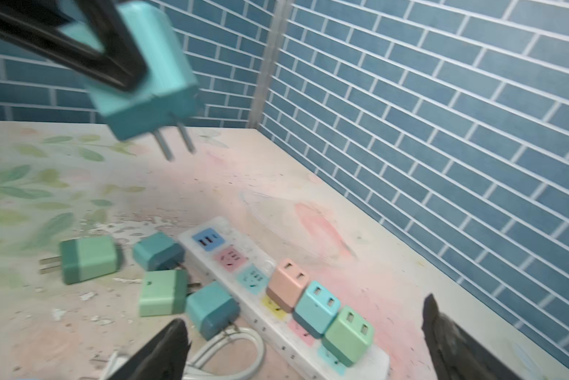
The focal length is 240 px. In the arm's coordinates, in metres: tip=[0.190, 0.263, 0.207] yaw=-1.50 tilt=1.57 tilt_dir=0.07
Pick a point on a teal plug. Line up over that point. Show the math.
Teal plug: pixel (154, 85)
Spot straight below the gripper: below the picture
Gap right in the picture ≈ -0.087 m
Gap up in the picture ≈ 0.052 m
Picture right, in the arm's axes = (cos(yaw), sin(yaw)) = (cos(-1.50), sin(-1.50)) = (0.071, -0.997)
Picture up, in the arm's axes = (-sin(yaw), cos(yaw)) = (0.997, 0.071)
Move = gap right × picture right + gap up × picture up = -0.087 × (0.071, -0.997) + 0.052 × (0.997, 0.071) = (0.046, 0.090) m
Goal = tip + move = (0.190, 0.263) + (0.046, 0.090) = (0.236, 0.353) m
Distance to move = √(0.046² + 0.090²) = 0.101 m
Lined up before the move (within 0.02 m)? 0.101 ≥ 0.02, so no
